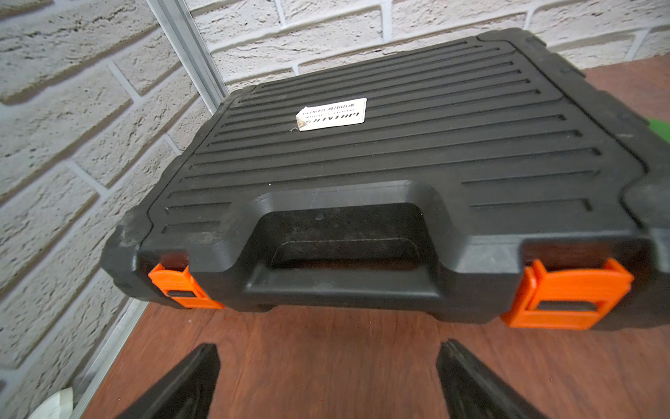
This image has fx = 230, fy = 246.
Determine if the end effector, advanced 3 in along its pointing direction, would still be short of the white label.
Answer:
yes
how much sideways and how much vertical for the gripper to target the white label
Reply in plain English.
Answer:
Jog 0.1 in right and 2.6 in up.
